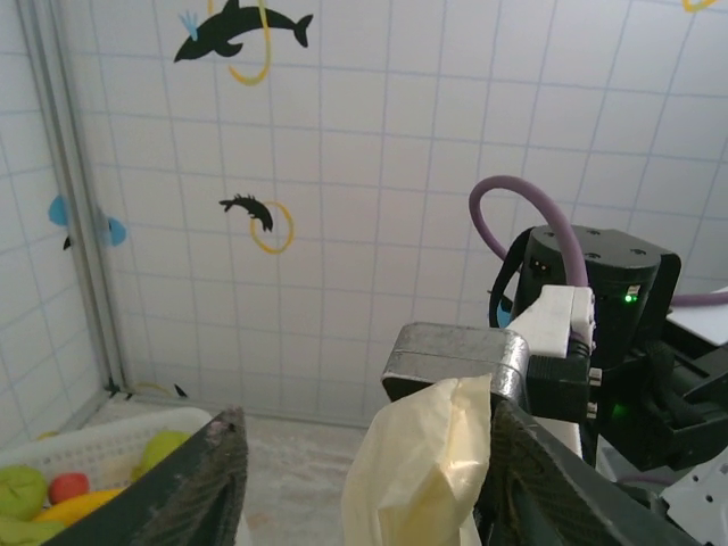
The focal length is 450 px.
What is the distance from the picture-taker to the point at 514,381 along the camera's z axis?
0.12 metres

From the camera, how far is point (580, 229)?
0.763 ft

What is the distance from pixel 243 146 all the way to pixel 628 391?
0.55 meters

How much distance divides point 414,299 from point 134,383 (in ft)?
1.73

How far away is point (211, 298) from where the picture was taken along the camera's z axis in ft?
2.38

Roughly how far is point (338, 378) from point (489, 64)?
525mm

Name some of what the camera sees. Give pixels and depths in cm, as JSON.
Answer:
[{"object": "bunched handle strip", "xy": [427, 466], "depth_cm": 8.3}]

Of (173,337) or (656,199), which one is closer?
(656,199)

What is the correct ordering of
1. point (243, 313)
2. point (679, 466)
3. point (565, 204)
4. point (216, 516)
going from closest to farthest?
point (216, 516)
point (679, 466)
point (565, 204)
point (243, 313)

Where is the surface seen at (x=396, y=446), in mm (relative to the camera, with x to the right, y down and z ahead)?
(7, 35, 91)

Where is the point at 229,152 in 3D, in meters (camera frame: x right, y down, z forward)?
(-0.188, -0.172, 0.627)

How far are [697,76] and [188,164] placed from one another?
67.3 cm

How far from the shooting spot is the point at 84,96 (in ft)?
2.01

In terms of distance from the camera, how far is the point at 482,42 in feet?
1.78

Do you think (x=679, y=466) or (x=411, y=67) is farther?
(x=411, y=67)

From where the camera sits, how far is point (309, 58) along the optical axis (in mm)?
569

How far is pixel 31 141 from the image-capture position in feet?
1.91

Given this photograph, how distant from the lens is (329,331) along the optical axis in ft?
2.39
